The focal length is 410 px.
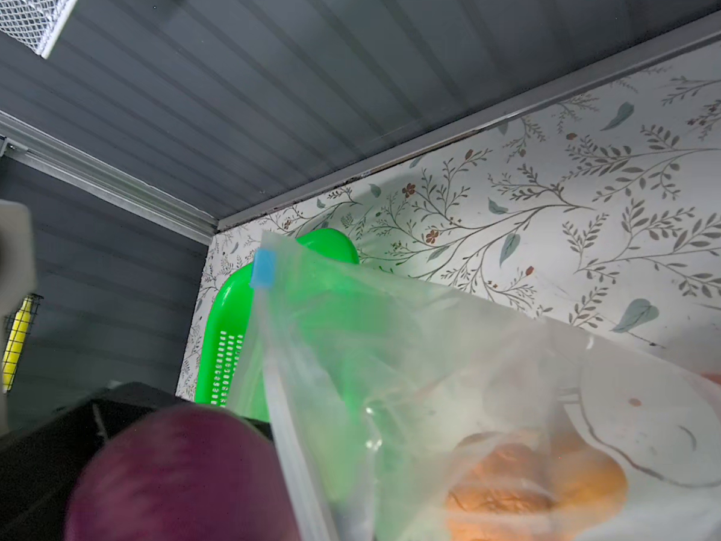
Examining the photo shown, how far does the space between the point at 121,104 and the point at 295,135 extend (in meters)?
0.244

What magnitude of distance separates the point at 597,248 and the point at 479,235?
10.9cm

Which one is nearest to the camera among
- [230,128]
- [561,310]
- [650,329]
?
[650,329]

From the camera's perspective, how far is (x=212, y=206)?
823 mm

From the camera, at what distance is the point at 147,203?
0.775 metres

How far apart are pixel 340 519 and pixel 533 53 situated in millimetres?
459

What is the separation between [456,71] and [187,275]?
64.2 cm

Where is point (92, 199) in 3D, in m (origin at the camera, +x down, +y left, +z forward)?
(-0.119, 0.490, 0.727)

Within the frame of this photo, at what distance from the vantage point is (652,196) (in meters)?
0.331

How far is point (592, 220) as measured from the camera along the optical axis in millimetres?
354

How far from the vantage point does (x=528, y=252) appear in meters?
0.381

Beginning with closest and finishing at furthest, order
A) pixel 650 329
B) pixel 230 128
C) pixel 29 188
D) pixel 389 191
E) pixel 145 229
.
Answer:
1. pixel 650 329
2. pixel 389 191
3. pixel 230 128
4. pixel 29 188
5. pixel 145 229

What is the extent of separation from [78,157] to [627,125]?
0.789 m

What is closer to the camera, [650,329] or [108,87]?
[650,329]

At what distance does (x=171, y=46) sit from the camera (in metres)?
0.466

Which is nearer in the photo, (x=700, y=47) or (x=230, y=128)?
(x=700, y=47)

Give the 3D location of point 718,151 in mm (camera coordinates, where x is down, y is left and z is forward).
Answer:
(-80, -260, 313)

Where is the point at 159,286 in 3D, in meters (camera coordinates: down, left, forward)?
(0.032, 0.403, 0.795)

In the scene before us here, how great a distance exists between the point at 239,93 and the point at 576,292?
1.448 feet

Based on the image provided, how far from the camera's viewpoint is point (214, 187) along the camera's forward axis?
29.64 inches

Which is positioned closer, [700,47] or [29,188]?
[700,47]

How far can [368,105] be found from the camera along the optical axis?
20.43 inches

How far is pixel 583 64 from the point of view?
0.427m
